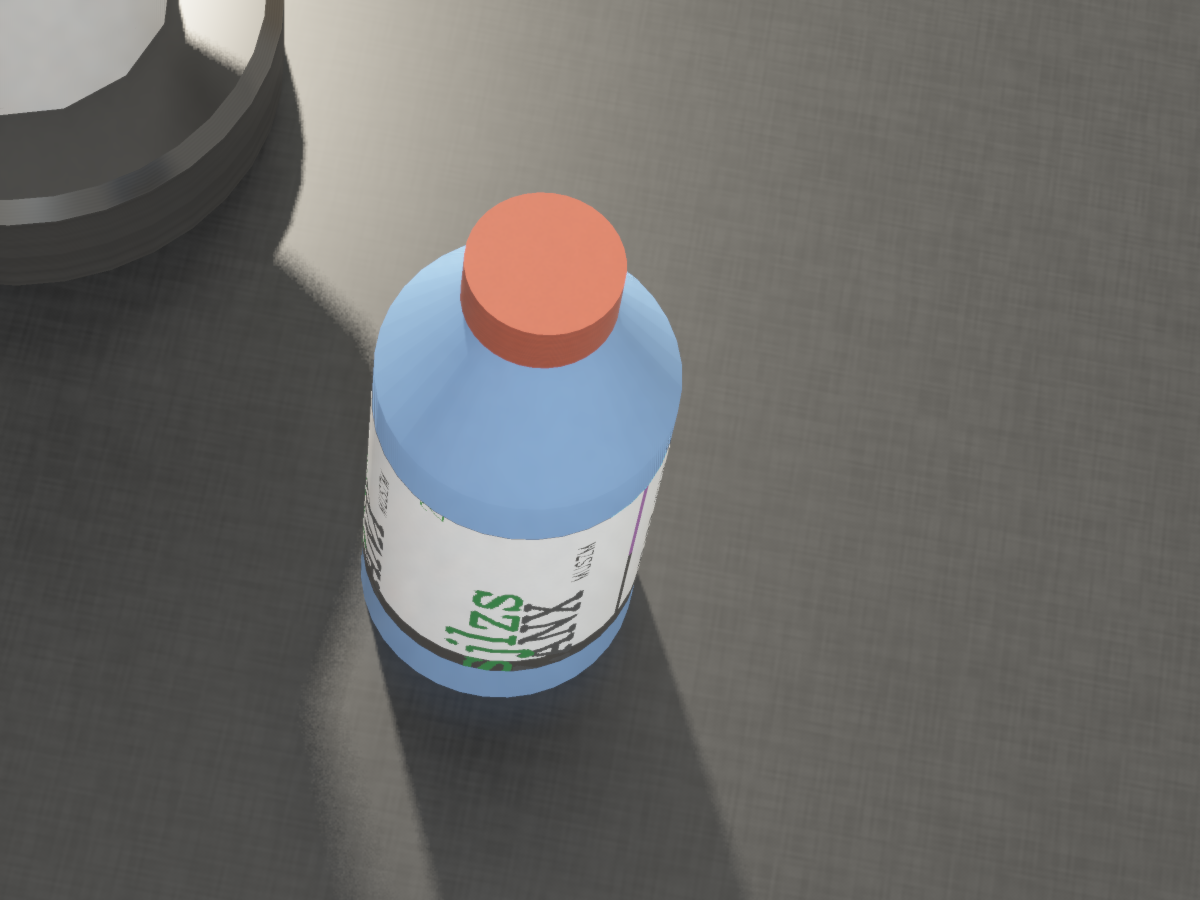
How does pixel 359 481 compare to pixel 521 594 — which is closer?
pixel 521 594

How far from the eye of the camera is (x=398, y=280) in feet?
2.424

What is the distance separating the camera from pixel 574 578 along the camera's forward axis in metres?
0.645

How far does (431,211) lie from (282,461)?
0.074 meters

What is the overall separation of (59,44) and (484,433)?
153mm

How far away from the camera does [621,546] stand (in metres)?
0.646

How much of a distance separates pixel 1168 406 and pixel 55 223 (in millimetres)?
258

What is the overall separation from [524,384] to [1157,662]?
19.2 cm

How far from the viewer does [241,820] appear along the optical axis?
67.7 centimetres

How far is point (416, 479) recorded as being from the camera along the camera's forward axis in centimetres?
61.8

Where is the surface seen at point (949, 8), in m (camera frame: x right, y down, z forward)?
(0.086, -0.109, 0.787)

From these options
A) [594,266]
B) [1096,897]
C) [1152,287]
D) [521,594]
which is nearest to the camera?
[594,266]

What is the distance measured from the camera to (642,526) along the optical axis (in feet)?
2.140

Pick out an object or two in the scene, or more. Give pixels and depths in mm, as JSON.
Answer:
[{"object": "bottle", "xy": [515, 450], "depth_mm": 603}]

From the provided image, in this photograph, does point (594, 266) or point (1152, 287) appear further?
point (1152, 287)

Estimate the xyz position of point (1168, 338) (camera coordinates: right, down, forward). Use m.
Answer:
(0.134, -0.026, 0.751)

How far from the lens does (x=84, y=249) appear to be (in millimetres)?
717

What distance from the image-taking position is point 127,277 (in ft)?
2.404
